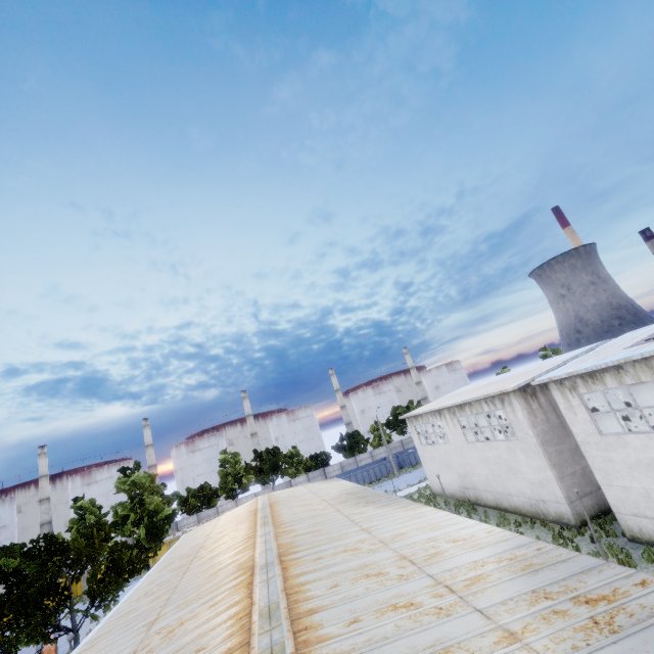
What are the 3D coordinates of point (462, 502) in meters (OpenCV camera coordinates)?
(11.70, 15.15, 28.27)

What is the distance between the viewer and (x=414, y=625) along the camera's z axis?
569 cm

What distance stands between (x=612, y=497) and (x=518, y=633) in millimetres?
15689

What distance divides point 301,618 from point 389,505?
917cm

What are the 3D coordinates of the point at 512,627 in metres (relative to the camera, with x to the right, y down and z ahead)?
(2.91, 4.72, 5.13)

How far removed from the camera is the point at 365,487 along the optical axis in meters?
21.0

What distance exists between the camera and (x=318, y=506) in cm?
1805

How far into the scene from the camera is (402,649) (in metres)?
5.15

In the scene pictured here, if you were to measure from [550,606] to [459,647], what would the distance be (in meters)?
1.82

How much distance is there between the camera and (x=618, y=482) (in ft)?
50.3

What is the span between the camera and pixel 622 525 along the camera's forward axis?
51.2 feet

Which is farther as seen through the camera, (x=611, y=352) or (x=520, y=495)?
(x=520, y=495)

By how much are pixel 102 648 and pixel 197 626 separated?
4310 mm

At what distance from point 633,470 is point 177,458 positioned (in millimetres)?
84978

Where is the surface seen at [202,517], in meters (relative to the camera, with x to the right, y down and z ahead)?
(-18.70, 28.70, 49.25)

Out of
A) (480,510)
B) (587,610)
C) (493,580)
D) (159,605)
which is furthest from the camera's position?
(480,510)

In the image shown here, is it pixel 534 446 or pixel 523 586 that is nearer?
pixel 523 586

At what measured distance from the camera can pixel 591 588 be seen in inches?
226

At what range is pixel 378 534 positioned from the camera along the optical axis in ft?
36.1

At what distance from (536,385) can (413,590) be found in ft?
58.9

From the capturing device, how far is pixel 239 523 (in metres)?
19.5

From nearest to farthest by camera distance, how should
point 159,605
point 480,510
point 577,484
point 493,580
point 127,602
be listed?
point 493,580 < point 159,605 < point 127,602 < point 577,484 < point 480,510
